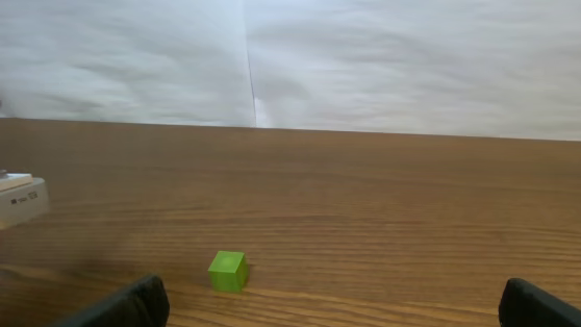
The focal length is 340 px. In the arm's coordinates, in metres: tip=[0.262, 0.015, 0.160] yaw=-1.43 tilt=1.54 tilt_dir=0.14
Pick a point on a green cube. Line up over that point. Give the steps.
Green cube: pixel (228, 272)
Spot straight below the gripper: below the picture
Offset right in the picture: about -0.095 m
Offset up in the picture: about 0.153 m
Picture right, in the arm's axes = (cos(yaw), sin(yaw)) = (cos(-1.43), sin(-1.43)) = (0.140, -0.990)
Picture up, in the arm's axes = (-sin(yaw), cos(yaw)) = (0.990, 0.140)
Move = offset right * picture right + offset up * picture up = -0.095 * (0.140, -0.990) + 0.153 * (0.990, 0.140) = (0.138, 0.115) m
Goal = tip + move = (0.262, 0.015) + (0.138, 0.115) = (0.400, 0.130) m
Length of the move = sqrt(0.138^2 + 0.115^2) = 0.180 m
Lined up to begin with (within 0.02 m)? 0.180 >= 0.02, so no
